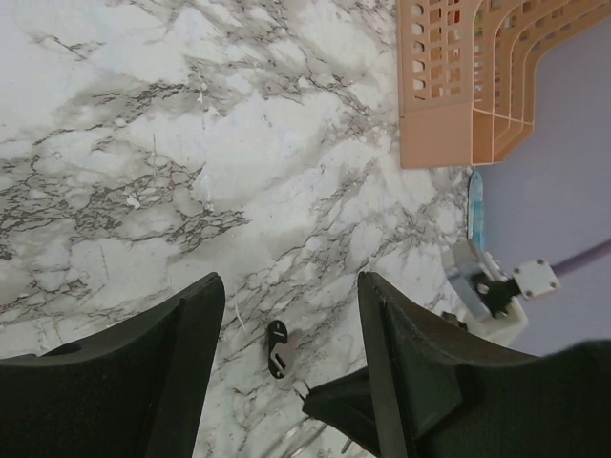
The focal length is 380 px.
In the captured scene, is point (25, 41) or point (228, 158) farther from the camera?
point (228, 158)

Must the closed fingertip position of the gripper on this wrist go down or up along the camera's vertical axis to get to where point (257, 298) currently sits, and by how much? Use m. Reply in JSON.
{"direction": "down", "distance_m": 0.034}

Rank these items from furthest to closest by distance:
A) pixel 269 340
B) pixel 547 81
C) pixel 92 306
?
pixel 547 81, pixel 269 340, pixel 92 306

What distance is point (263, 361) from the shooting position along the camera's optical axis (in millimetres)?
317

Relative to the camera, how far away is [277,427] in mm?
334

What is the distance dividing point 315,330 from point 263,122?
20.0 cm

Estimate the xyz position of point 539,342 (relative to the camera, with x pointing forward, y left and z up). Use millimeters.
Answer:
(705, -440, -206)

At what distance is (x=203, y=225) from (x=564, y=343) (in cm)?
71.6

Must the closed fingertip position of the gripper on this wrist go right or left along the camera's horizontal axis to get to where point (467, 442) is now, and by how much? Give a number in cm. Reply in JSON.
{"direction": "right", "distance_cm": 3.2}

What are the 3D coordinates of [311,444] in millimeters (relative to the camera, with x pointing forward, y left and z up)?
(373, -3, -211)

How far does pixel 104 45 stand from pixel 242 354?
23.0 cm

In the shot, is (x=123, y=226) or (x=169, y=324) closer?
(x=169, y=324)

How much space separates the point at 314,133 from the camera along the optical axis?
0.348m

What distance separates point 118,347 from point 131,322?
19 millimetres

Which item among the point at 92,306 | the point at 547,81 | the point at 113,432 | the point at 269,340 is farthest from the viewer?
the point at 547,81

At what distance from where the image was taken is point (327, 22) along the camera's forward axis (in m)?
0.354

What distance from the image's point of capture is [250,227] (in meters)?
0.297

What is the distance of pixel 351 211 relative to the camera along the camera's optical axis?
15.80 inches

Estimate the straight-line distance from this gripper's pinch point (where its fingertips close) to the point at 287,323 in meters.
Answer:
0.198

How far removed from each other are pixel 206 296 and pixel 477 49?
497mm

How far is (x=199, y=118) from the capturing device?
25.7cm

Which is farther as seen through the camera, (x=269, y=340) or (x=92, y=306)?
(x=269, y=340)

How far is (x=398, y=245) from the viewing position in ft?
1.592

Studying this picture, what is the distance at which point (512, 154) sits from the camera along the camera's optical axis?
0.689 meters

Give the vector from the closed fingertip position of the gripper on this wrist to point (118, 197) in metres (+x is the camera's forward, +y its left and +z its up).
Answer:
(0.071, 0.105, 0.040)

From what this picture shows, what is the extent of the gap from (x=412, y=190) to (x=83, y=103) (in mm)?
403

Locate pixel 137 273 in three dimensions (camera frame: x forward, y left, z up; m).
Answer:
(0.231, 0.106, -0.024)
